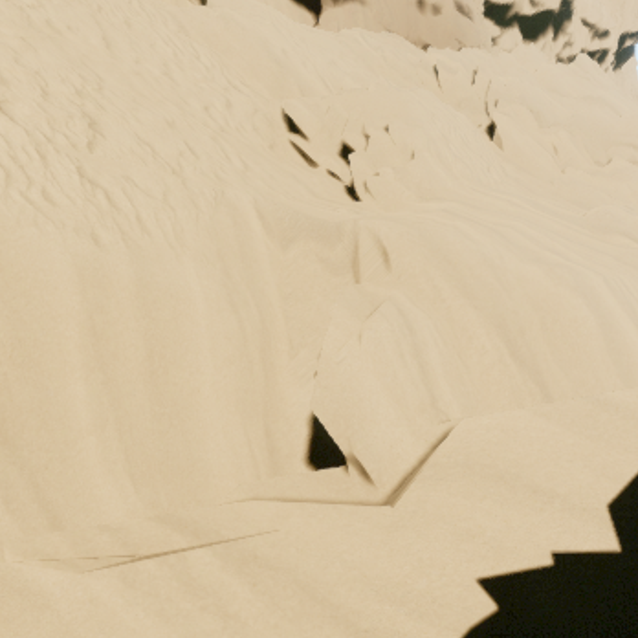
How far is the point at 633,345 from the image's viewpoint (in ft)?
28.0

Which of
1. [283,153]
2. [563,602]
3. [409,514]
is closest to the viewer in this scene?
[563,602]

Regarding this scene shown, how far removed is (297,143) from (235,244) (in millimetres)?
5677

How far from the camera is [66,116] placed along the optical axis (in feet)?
25.4

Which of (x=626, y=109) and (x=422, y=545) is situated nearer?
(x=422, y=545)

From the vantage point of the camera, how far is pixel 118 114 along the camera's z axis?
8.59 meters

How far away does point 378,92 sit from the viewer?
13.7 m

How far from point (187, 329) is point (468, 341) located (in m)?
3.53

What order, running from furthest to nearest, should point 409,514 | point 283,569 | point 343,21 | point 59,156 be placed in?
point 343,21 → point 59,156 → point 409,514 → point 283,569

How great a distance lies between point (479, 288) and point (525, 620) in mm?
4486

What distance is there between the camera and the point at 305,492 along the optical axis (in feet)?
18.5

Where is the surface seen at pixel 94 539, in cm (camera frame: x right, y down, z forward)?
(-187, 184, 467)

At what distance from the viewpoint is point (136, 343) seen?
683 centimetres

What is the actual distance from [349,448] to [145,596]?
2.38 meters

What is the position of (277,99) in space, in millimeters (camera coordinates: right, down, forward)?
(-960, -4901, 13773)

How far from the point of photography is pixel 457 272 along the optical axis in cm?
770

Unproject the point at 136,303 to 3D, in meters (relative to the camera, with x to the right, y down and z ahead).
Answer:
(-2.14, -0.16, 6.84)

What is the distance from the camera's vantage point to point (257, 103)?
44.2ft

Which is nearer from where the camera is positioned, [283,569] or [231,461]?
[283,569]

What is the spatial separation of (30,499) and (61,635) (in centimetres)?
229

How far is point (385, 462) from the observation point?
576cm

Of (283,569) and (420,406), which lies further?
(420,406)

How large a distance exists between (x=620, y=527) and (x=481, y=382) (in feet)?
9.68
